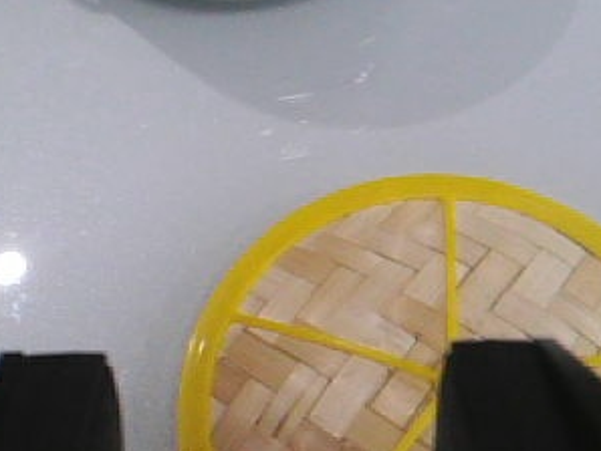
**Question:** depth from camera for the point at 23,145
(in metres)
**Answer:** around 0.504 metres

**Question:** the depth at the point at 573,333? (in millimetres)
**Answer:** around 421 millimetres

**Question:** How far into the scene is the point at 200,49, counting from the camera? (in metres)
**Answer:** around 0.535 metres

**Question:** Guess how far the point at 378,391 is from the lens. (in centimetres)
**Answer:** around 40.2 centimetres

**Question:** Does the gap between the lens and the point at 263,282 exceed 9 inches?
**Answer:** yes

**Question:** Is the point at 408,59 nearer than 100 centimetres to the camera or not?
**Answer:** yes

